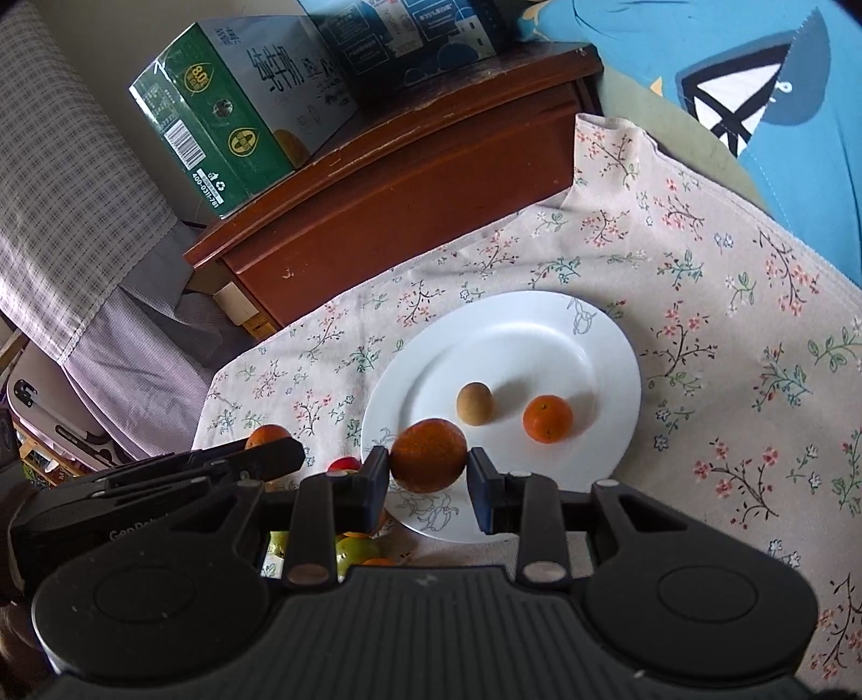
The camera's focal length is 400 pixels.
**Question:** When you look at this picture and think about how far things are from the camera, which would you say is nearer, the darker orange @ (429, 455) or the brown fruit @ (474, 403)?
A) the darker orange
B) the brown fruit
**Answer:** A

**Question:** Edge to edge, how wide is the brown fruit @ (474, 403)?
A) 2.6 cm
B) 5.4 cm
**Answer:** A

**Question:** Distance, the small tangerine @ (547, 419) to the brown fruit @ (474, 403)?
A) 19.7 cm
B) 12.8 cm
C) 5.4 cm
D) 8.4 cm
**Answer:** C

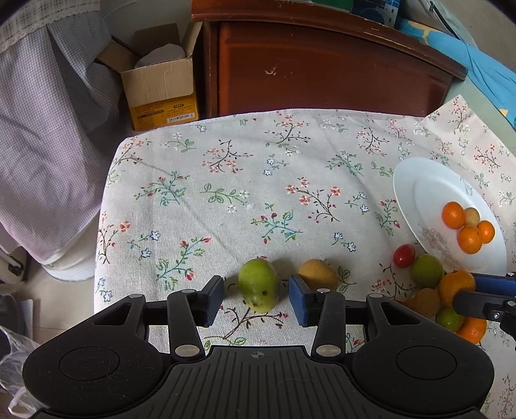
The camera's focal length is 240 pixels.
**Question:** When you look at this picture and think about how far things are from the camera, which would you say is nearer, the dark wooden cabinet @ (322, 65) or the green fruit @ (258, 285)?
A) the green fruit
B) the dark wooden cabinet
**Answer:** A

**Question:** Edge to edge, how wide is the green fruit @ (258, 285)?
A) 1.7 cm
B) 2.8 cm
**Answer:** B

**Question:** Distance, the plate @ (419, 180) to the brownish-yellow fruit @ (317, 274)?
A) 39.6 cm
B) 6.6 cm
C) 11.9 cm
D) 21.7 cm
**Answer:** D

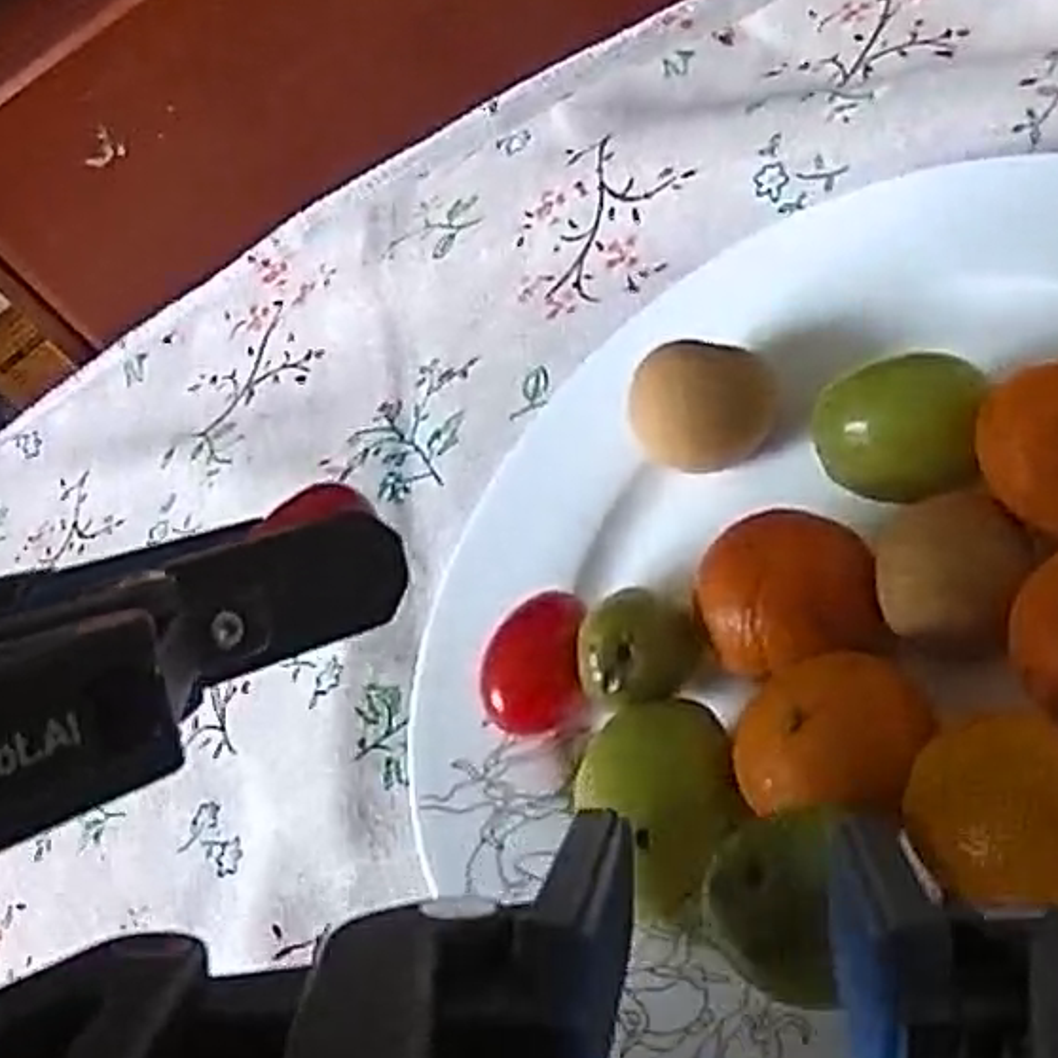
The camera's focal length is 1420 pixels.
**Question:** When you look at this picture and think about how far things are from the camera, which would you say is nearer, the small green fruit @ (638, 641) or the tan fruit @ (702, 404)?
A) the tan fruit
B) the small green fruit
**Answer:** B

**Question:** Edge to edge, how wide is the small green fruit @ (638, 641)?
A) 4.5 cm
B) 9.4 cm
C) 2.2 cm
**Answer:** C

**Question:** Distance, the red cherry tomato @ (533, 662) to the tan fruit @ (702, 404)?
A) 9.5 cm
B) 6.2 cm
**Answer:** B

